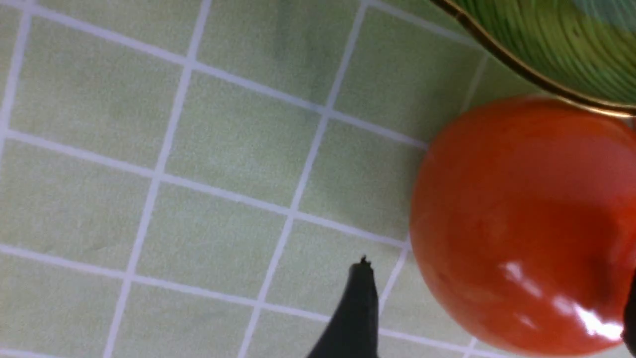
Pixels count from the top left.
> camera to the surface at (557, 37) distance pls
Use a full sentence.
From the viewpoint of this photo, the surface at (557, 37) is 14.3 centimetres away.
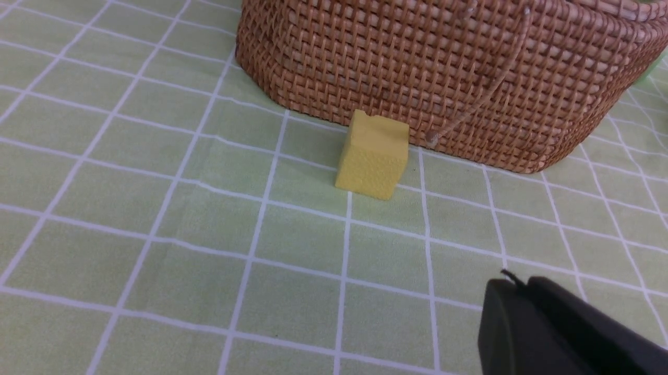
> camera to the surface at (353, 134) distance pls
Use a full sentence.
From the viewpoint of this photo, the surface at (353, 134) is 25.7 centimetres away.
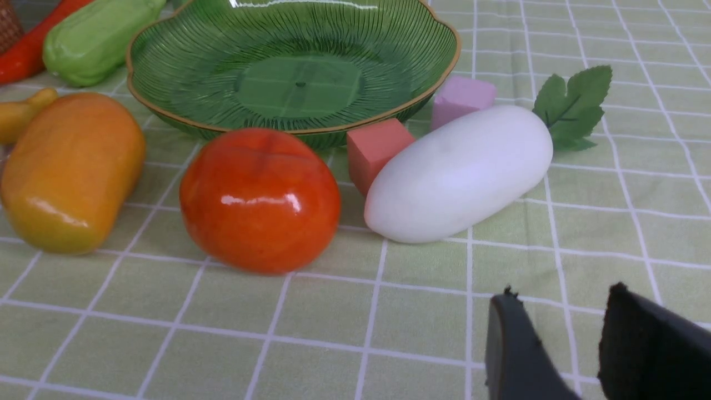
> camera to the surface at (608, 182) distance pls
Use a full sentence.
From the viewpoint of this photo, the surface at (608, 182) is 32.4 centimetres away.
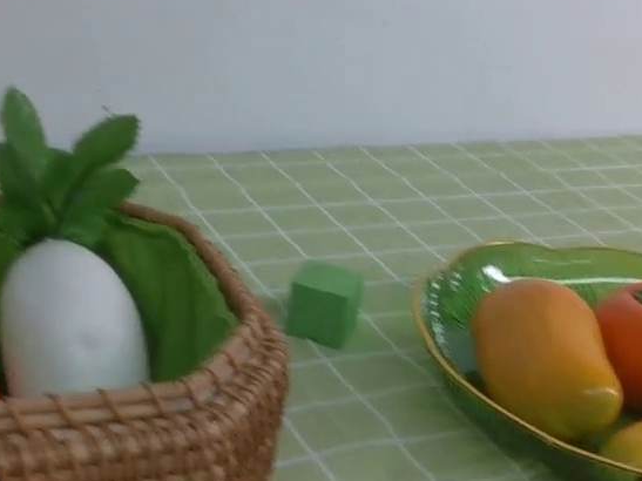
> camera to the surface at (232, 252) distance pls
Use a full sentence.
From the viewpoint of this photo, the surface at (232, 252) is 68.5 centimetres away.
